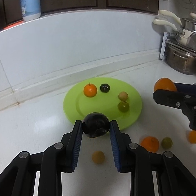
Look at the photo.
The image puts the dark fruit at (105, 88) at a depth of 35.5cm.
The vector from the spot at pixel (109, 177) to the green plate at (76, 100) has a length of 22.1cm.
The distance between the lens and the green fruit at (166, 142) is 21.1cm.
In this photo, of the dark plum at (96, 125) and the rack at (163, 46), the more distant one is the rack.
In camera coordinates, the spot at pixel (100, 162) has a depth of 20.4cm.
